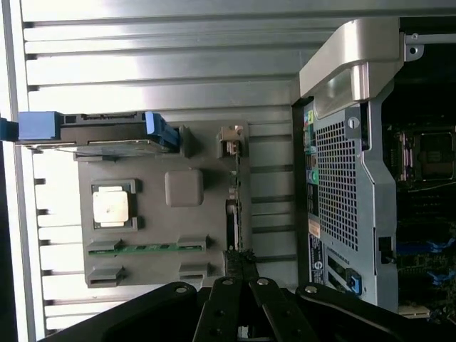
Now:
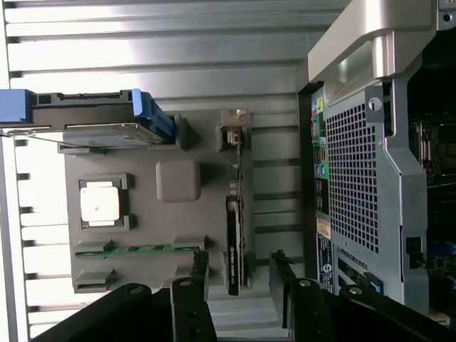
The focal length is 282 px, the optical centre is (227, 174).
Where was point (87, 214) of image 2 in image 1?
[99, 215]
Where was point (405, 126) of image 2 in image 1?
[380, 141]
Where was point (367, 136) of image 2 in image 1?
[348, 149]
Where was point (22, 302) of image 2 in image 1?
[39, 296]
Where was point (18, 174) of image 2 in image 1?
[35, 179]
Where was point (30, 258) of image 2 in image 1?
[46, 256]
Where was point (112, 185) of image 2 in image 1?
[122, 190]
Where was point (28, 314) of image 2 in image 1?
[45, 307]
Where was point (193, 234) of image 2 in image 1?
[195, 235]
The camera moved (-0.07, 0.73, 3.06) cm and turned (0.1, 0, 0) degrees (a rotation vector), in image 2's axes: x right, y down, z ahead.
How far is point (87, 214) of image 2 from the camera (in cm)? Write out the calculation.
In image 1: (99, 215)
Lens distortion: small
With the camera's turn undone = (99, 215) rotated by (-0.1, 0, 0) degrees = (99, 216)
Shift in x = 99 - 87 = 12 px
Pixels from centre = 99 - 227 = -128 px
Depth = (focal length * move right - pixels from centre * move ahead) / shift = (282 * (-0.07) - (-128) * 3.06) / 12 = (-19.74 - (-391.68)) / 12 = 371.94 / 12 = 31.0 cm
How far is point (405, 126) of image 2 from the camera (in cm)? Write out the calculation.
In image 1: (380, 141)
Lens distortion: small
With the camera's turn undone = (380, 141) rotated by (-0.1, 0, 0) degrees = (380, 141)
Shift in x = 380 - 405 = -25 px
Pixels from centre = 380 - 227 = 153 px
Depth = (focal length * move right - pixels from centre * move ahead) / shift = (282 * (-0.07) - 153 * 3.06) / (-25) = (-19.74 - 468.18) / (-25) = -487.92 / (-25) = 19.5 cm
